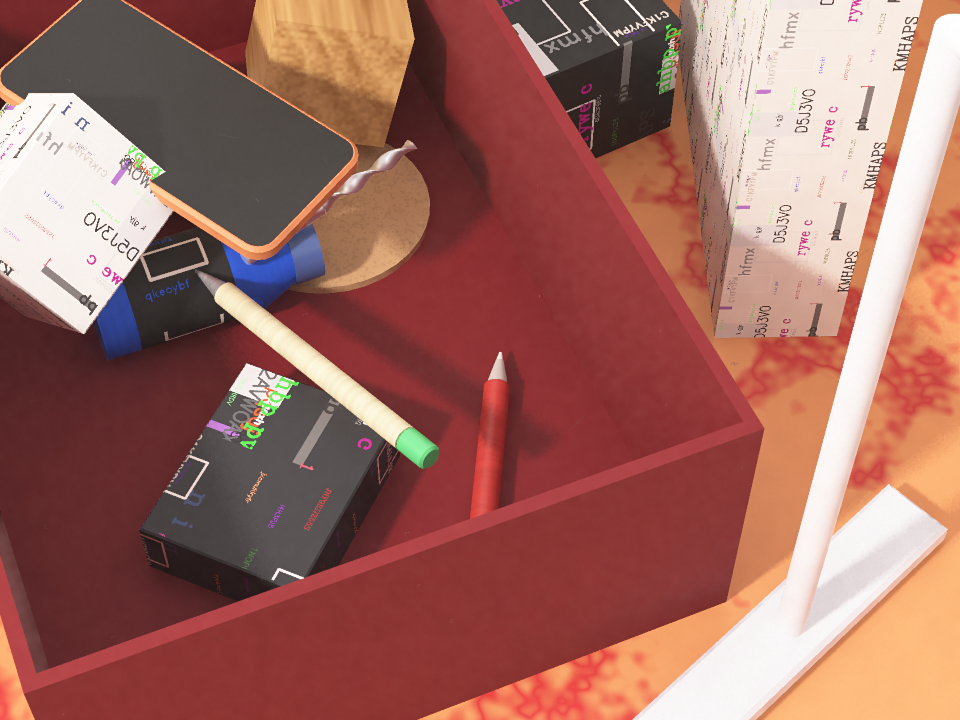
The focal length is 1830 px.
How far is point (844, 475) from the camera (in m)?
0.61
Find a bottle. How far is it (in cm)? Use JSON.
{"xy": [183, 298], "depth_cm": 77.2}
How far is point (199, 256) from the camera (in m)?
0.77
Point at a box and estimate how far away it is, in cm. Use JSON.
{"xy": [70, 209], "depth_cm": 71.3}
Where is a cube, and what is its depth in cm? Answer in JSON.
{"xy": [334, 60], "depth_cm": 81.0}
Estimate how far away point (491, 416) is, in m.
0.76
